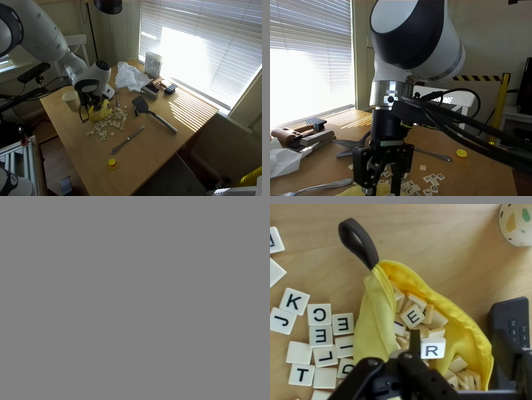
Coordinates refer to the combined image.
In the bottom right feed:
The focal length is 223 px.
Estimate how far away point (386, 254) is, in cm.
21.1
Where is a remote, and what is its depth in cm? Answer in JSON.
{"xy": [508, 308], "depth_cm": 22.8}
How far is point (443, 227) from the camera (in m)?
0.224
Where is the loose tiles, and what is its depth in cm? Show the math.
Position in the image: (323, 337)
Edge pixels: (320, 326), (321, 346)
Apparent span = √((321 − 320)² + (346 − 326)²) = 20 px
Physical span ≈ 1.8 cm
Depth = focal length × physical span ÷ apparent span = 223 × 1.8 ÷ 20 = 20.1 cm
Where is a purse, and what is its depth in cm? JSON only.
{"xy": [374, 325], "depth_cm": 17.0}
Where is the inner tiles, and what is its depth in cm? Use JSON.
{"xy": [411, 317], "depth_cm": 20.5}
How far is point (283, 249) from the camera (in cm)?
18.3
